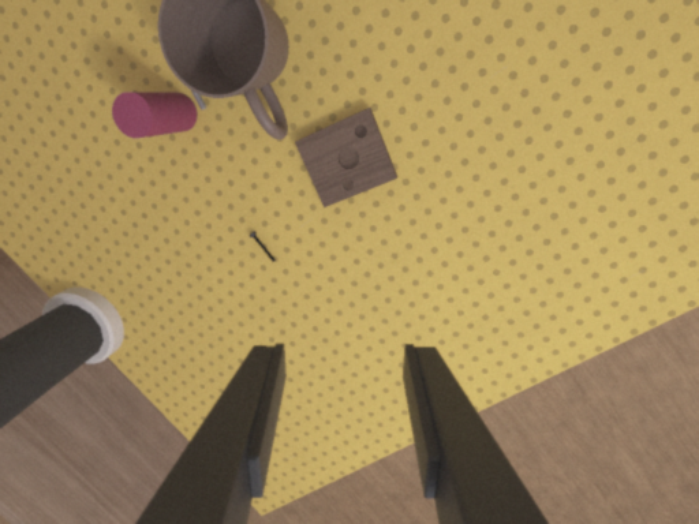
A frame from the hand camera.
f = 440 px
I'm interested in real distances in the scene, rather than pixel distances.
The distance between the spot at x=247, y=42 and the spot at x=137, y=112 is 107 millimetres.
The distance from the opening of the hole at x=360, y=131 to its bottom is 6 millimetres.
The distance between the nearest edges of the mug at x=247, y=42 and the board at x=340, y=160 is 17 millimetres.
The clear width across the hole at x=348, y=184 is 10 millimetres.
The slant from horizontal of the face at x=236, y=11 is 1°.
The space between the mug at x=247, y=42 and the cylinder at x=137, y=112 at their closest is 33 millimetres.
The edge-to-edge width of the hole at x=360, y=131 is 11 millimetres.
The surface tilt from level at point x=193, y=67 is 84°.
